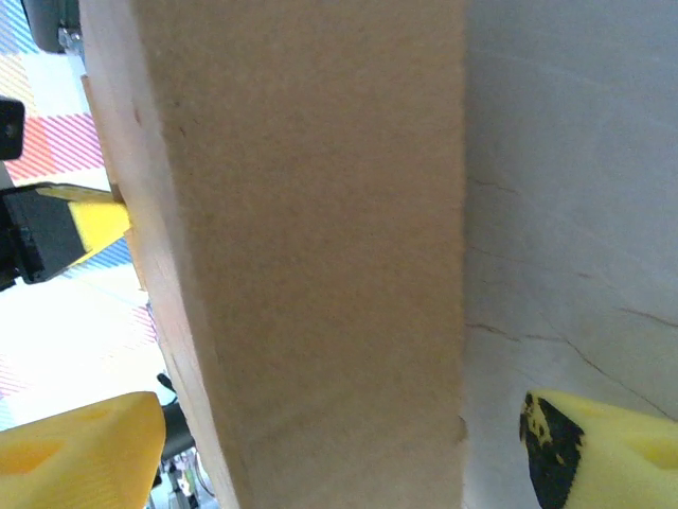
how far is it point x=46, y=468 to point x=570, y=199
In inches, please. about 4.1 in
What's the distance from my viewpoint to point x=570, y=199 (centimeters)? about 8.6 cm
